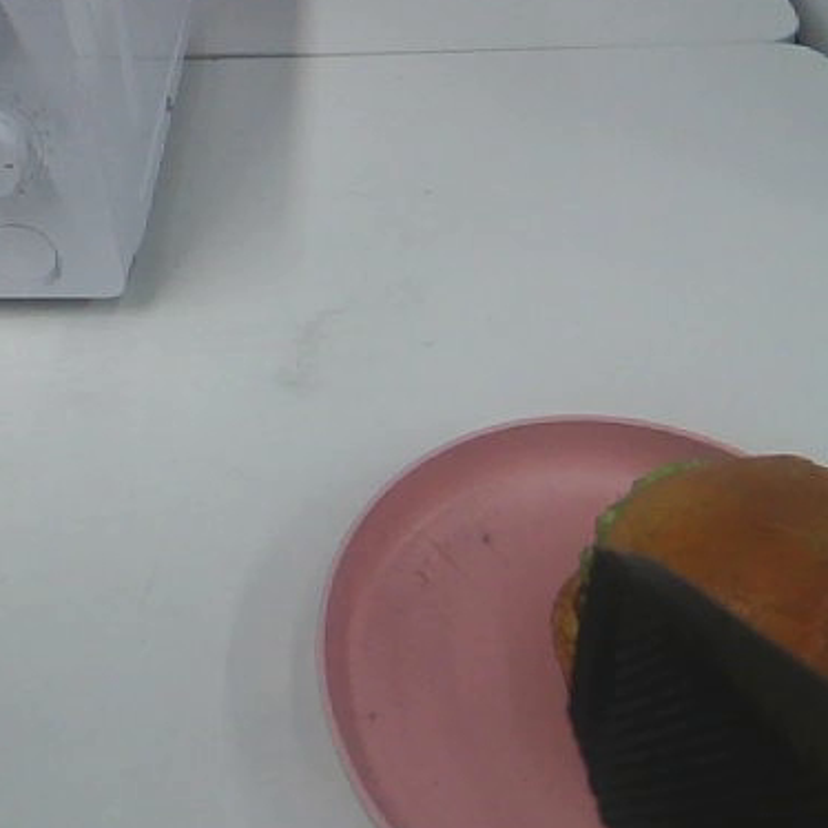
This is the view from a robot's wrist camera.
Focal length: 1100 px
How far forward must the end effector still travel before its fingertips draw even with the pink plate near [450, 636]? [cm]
24.7
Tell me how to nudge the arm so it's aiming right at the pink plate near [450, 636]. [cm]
7.6 to the right and 17.7 down
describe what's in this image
A black gripper finger is next to a burger on a pink plate, on a white surface with part of a white object with a knob at the upper left.
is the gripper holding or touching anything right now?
Its black finger is right up against the burger, but I can't tell if it's actually gripping it.
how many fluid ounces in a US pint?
There are 16 US fluid ounces in a US pint.
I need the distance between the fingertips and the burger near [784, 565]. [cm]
24.4
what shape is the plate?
round, with a raised rim
